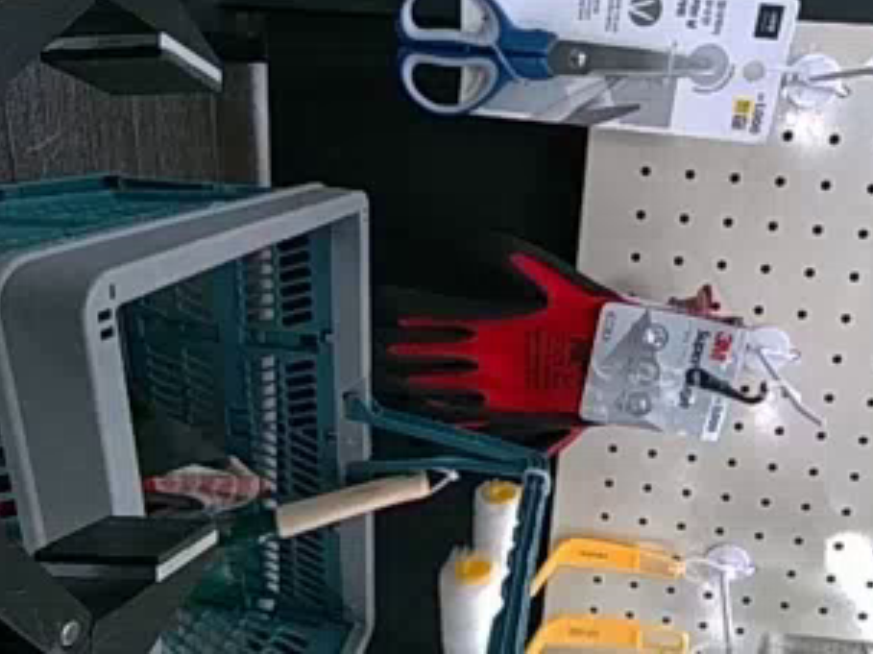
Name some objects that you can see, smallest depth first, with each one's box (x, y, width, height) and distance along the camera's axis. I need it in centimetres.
1. red black work glove: [375, 236, 244, 216], 38.4 cm
2. white paint roller: [473, 481, 48, 101], 45.6 cm
3. metal pegboard hook: [683, 545, 75, 109], 47.2 cm
4. yellow plastic handle tool: [530, 539, 153, 57], 48.1 cm

